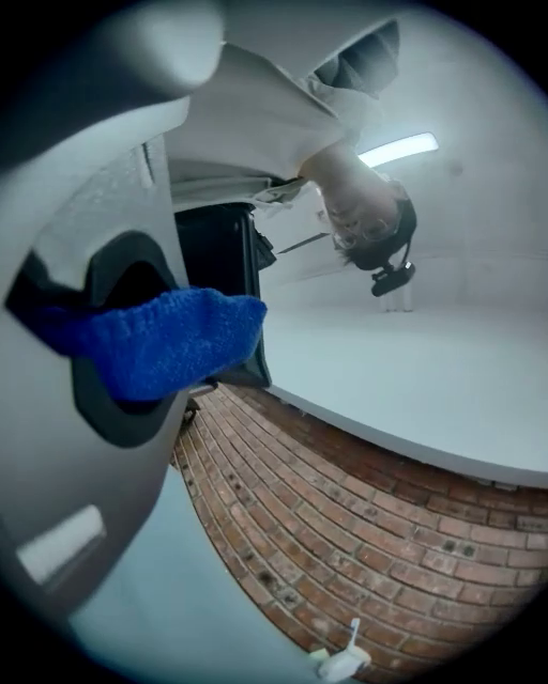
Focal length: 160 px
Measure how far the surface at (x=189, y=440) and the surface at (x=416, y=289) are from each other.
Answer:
Somewhere around 85.7 inches.
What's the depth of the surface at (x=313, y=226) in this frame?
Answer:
74.2 inches from the camera.
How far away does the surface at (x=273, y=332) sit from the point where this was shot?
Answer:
The surface at (x=273, y=332) sits about 70.7 inches away.
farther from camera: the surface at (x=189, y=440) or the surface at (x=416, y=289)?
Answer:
The surface at (x=416, y=289) is more distant.
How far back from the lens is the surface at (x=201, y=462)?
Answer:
I'd estimate 26.4 inches.
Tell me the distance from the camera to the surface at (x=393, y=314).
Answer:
Roughly 52.3 inches from the viewpoint.
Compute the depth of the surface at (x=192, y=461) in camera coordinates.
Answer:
I'd estimate 26.9 inches.
